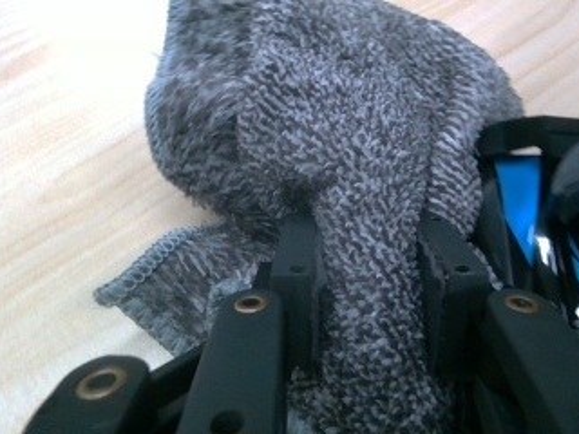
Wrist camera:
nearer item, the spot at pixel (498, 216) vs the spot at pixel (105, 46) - the spot at pixel (498, 216)
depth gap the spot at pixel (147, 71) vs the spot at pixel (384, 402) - 8.6 cm
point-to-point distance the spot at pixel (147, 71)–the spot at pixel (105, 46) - 2.4 cm
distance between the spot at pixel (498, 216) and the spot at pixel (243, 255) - 6.0 cm
